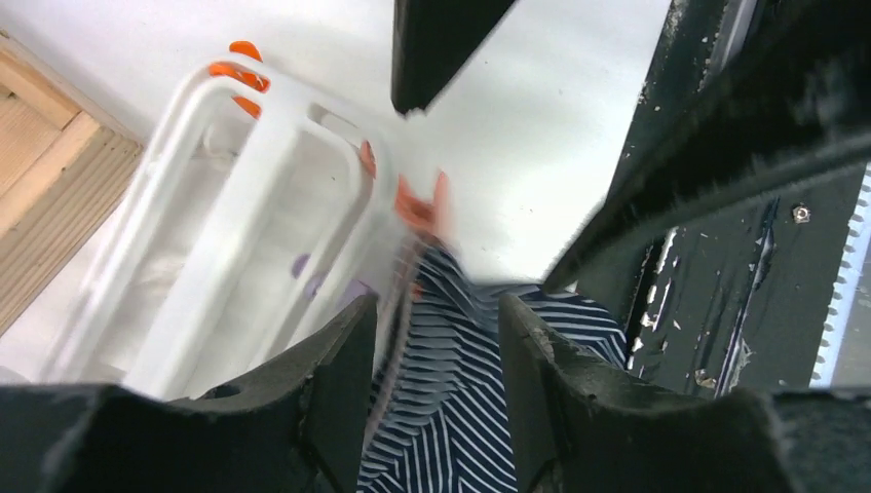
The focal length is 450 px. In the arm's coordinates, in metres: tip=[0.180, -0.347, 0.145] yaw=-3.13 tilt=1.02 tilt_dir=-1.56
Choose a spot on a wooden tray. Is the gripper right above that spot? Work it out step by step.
Wooden tray: at (68, 159)
Where the gripper would land: (439, 305)
Error right in the picture ~ -0.196 m
Error up in the picture ~ 0.076 m
Picture right, in the arm's axes = (cos(yaw), sin(yaw)) = (cos(-3.13), sin(-3.13)) = (-1.000, -0.012)
Picture up, in the arm's axes = (-sin(yaw), cos(yaw)) = (0.012, -1.000)
Move = error right * picture right + error up * picture up = -0.196 * (-1.000, -0.012) + 0.076 * (0.012, -1.000) = (0.197, -0.074) m
Target = tip + move = (0.180, -0.347) + (0.197, -0.074) = (0.377, -0.421) m
Length of the move = sqrt(0.197**2 + (-0.074)**2) = 0.210 m
Lined up (within 0.02 m)? 0.210 >= 0.02, so no
